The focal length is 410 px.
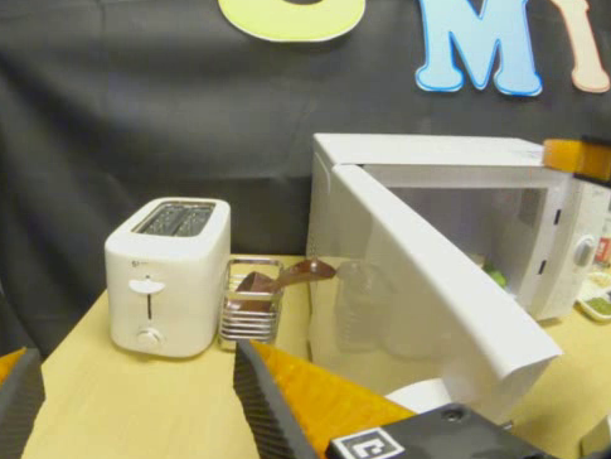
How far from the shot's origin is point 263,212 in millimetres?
827

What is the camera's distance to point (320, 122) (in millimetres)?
790

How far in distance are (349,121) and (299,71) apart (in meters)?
0.153

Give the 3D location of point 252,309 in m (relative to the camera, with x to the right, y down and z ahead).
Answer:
(-0.063, 0.118, 0.520)

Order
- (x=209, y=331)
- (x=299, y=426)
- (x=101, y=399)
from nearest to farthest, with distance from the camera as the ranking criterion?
1. (x=299, y=426)
2. (x=101, y=399)
3. (x=209, y=331)

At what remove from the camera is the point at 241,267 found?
580mm

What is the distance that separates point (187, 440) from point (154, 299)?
195 mm

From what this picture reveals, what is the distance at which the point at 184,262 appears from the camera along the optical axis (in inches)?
17.28

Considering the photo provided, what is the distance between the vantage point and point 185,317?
1.533 ft

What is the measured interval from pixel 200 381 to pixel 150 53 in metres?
0.661

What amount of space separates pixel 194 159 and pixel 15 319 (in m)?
0.652

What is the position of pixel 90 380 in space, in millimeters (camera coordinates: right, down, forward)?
(-236, 220, 411)

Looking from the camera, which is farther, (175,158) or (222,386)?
(175,158)

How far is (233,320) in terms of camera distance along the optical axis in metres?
0.522

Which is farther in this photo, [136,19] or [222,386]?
[136,19]

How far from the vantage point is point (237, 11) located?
26.86 inches

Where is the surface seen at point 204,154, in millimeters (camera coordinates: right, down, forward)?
(-195, -167, 760)

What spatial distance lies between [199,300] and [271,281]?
10.2cm

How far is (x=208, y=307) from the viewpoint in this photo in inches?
19.27

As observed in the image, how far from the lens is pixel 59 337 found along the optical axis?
34.95 inches

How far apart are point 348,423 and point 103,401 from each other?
39.6cm

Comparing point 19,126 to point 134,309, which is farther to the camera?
point 19,126

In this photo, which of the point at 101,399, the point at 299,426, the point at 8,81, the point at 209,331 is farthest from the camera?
the point at 8,81
